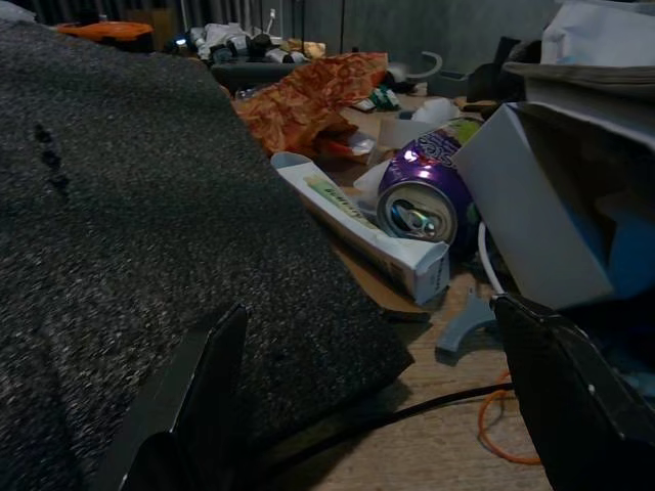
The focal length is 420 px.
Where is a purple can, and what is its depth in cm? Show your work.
Location: (426, 202)
Edges: (381, 183), (465, 185)
Apparent size = sqrt((465 - 381)^2 + (185 - 183)^2) = 84 px
Actual size: about 4.9 cm
Distance from the camera = focal length * actual size / apparent size = 420 * 4.9 / 84 = 24.5 cm
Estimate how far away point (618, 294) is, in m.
0.182
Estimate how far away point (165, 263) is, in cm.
15.3
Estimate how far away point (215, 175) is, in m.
0.203
